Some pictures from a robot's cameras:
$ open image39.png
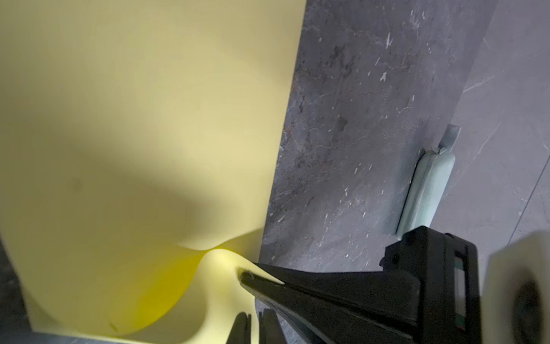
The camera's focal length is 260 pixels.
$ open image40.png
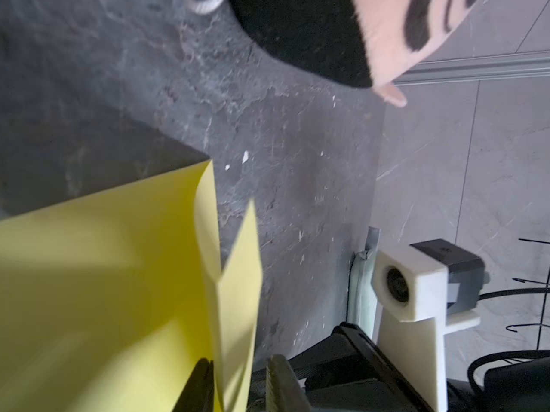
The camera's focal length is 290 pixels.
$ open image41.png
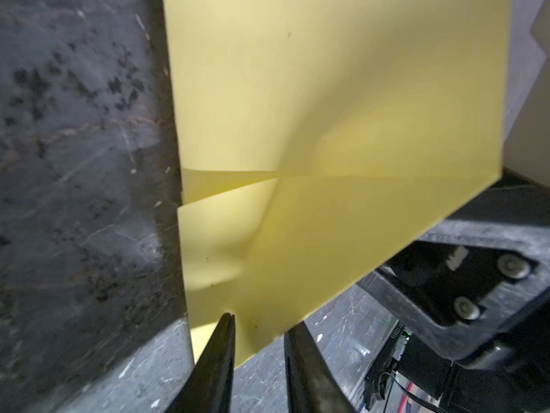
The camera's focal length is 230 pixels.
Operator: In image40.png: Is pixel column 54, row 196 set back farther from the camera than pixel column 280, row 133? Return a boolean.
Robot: False
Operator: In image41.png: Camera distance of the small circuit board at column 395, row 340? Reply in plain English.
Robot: 37 cm from the camera.
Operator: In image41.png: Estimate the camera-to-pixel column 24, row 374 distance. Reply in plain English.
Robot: 6 cm or so.
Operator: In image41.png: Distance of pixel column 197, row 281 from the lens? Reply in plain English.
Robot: 10 cm from the camera.
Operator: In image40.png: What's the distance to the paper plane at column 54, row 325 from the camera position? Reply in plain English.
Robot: Close to 6 cm.
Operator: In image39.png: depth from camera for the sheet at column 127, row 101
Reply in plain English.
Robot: About 7 cm from the camera.
